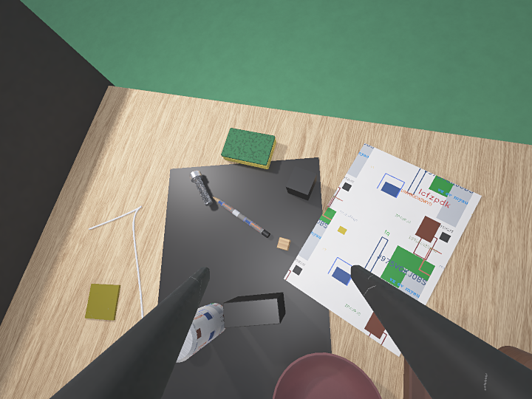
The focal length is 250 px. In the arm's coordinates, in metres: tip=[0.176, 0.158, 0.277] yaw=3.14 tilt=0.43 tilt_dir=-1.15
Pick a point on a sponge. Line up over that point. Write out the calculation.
Sponge: at (249, 148)
Going straight down, the gripper lands at: (300, 266)
Offset right in the image ≈ -0.088 m
Offset up in the image ≈ 0.227 m
Image right, in the arm's axes = (cos(yaw), sin(yaw)) = (cos(3.14), sin(3.14)) = (-1.000, 0.002)
Image up, in the arm's axes = (-sin(yaw), cos(yaw)) = (-0.002, -1.000)
Move = offset right × image right + offset up × image up = -0.088 × (-1.000, 0.002) + 0.227 × (-0.002, -1.000) = (0.088, -0.227) m
Goal = tip + move = (0.176, 0.158) + (0.088, -0.227) = (0.264, -0.069) m
Distance to move = √(0.088² + (-0.227)²) = 0.243 m
Lined up before moving (within 0.02 m)? 0.243 ≥ 0.02, so no
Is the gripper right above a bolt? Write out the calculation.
Bolt: at (200, 187)
Going straight down, the gripper lands at: (300, 266)
Offset right in the image ≈ -0.189 m
Offset up in the image ≈ 0.155 m
Image right, in the arm's axes = (cos(yaw), sin(yaw)) = (cos(3.14), sin(3.14)) = (-1.000, 0.002)
Image up, in the arm's axes = (-sin(yaw), cos(yaw)) = (-0.002, -1.000)
Move = offset right × image right + offset up × image up = -0.189 × (-1.000, 0.002) + 0.155 × (-0.002, -1.000) = (0.189, -0.155) m
Goal = tip + move = (0.176, 0.158) + (0.189, -0.155) = (0.365, 0.003) m
Distance to move = √(0.189² + (-0.155)²) = 0.244 m
Lined up (within 0.02 m)? 0.244 ≥ 0.02, so no
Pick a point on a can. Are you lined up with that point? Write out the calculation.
Can: at (202, 329)
Going straight down, the gripper lands at: (300, 266)
Offset right in the image ≈ -0.132 m
Offset up in the image ≈ -0.080 m
Image right, in the arm's axes = (cos(yaw), sin(yaw)) = (cos(3.14), sin(3.14)) = (-1.000, 0.002)
Image up, in the arm's axes = (-sin(yaw), cos(yaw)) = (-0.002, -1.000)
Move = offset right × image right + offset up × image up = -0.132 × (-1.000, 0.002) + (-0.080) × (-0.002, -1.000) = (0.132, 0.080) m
Goal = tip + move = (0.176, 0.158) + (0.132, 0.080) = (0.308, 0.238) m
Distance to move = √(0.132² + 0.080²) = 0.154 m
Lined up (within 0.02 m)? 0.154 ≥ 0.02, so no
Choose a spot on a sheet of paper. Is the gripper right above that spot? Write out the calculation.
Sheet of paper: at (382, 236)
Going straight down, the gripper lands at: (300, 266)
Offset right in the image ≈ 0.142 m
Offset up in the image ≈ 0.048 m
Image right, in the arm's axes = (cos(yaw), sin(yaw)) = (cos(3.14), sin(3.14)) = (-1.000, 0.002)
Image up, in the arm's axes = (-sin(yaw), cos(yaw)) = (-0.002, -1.000)
Move = offset right × image right + offset up × image up = 0.142 × (-1.000, 0.002) + 0.048 × (-0.002, -1.000) = (-0.142, -0.048) m
Goal = tip + move = (0.176, 0.158) + (-0.142, -0.048) = (0.034, 0.110) m
Distance to move = √((-0.142)² + (-0.048)²) = 0.150 m
Lined up (within 0.02 m)? 0.150 ≥ 0.02, so no
